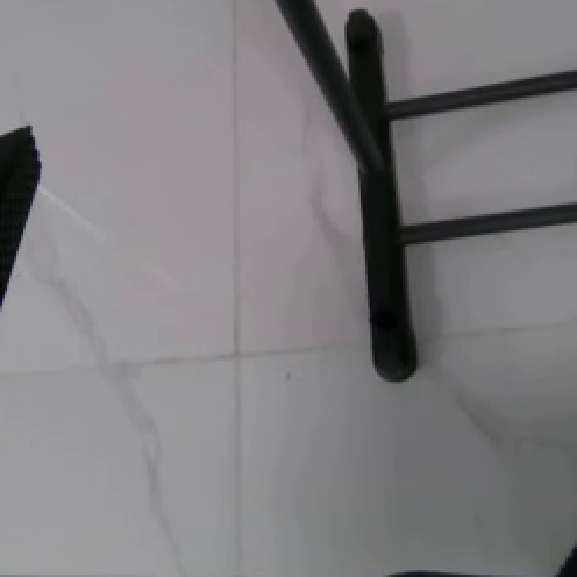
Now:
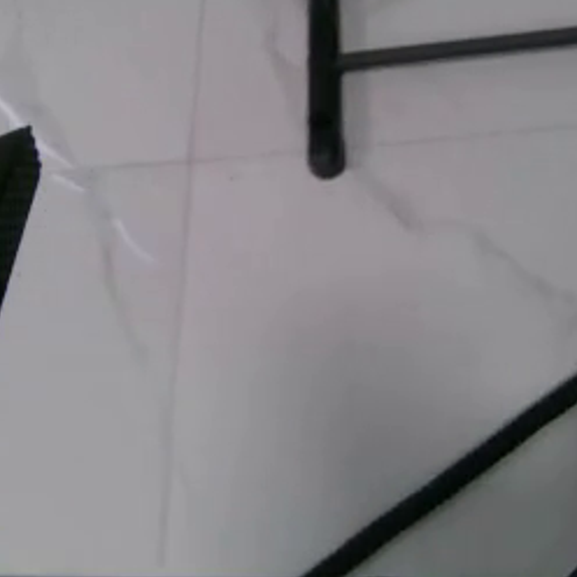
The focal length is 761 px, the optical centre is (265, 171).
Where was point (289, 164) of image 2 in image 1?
[352, 360]
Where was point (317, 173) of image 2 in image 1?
[385, 373]
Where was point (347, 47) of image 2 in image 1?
[408, 219]
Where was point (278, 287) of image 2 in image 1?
[349, 519]
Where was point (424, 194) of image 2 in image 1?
[512, 402]
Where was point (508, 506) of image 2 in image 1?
out of view
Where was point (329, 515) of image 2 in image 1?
out of view
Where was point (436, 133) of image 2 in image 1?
[520, 322]
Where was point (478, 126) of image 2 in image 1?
[569, 314]
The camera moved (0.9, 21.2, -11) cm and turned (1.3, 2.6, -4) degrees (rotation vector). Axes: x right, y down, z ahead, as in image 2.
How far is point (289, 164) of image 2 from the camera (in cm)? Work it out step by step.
Match in image 1: (352, 360)
Lens distortion: small
With the camera's turn undone = (352, 360) rotated by (-1.3, -2.6, 4) degrees = (304, 382)
Parallax in y = 382 − 164 = 218 px
Pixels from centre = 382 − 171 = 211 px
Depth = (focal length × move down − pixels from centre × move ahead) ÷ parallax = (761 × 21.2 − 211 × (-11)) ÷ 218 = (16133.2 − (-2321)) ÷ 218 = 18454.2 ÷ 218 = 84.7 cm
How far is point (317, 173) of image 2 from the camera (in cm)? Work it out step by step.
Match in image 1: (385, 373)
Lens distortion: small
With the camera's turn undone = (385, 373) rotated by (-1.3, -2.6, 4) degrees = (336, 397)
Parallax in y = 397 − 173 = 224 px
Pixels from centre = 397 − 171 = 226 px
Depth = (focal length × move down − pixels from centre × move ahead) ÷ parallax = (761 × 21.2 − 226 × (-11)) ÷ 224 = (16133.2 − (-2486)) ÷ 224 = 18619.2 ÷ 224 = 83.1 cm
